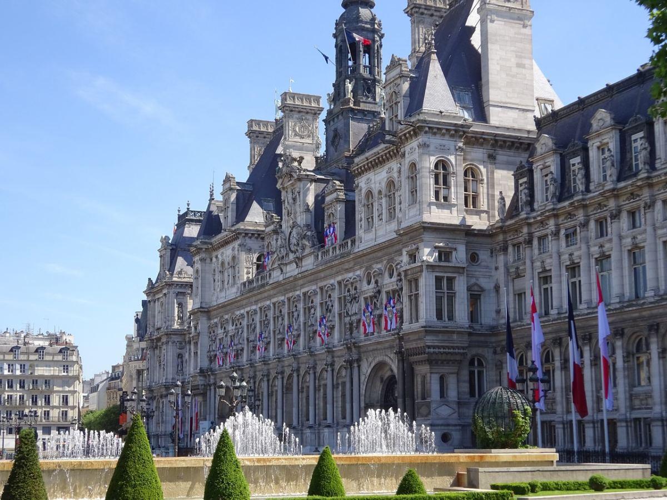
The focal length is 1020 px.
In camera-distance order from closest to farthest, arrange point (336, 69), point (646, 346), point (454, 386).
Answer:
point (646, 346) < point (454, 386) < point (336, 69)

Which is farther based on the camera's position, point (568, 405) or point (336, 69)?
point (336, 69)

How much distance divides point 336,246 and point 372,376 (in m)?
9.68

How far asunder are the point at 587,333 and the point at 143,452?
27.8 meters

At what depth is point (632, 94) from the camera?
47.4 m

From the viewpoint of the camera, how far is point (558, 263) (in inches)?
1940

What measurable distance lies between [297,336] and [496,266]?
20.3 m

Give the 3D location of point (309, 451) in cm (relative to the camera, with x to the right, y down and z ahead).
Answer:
(-158, 1323, 6669)

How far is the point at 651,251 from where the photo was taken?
4338 cm

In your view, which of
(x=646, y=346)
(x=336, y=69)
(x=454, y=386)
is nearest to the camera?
(x=646, y=346)

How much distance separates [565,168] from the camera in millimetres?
50188

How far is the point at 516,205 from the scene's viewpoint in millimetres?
54188

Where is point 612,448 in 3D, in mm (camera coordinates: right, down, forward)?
(12418, 8827, 45375)

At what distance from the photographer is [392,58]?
191 feet

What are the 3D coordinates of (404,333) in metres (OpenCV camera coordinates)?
(3.79, 4.44, 54.09)

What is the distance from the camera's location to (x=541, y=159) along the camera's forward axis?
5172cm

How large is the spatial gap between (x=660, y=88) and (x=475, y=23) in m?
40.8

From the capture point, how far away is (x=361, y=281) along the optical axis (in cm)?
6147

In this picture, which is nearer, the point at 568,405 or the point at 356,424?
the point at 568,405

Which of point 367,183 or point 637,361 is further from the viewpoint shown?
point 367,183

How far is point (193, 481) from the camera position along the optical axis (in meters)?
31.0

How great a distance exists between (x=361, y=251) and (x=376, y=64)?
22.8 meters

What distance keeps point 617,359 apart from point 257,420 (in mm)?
35248
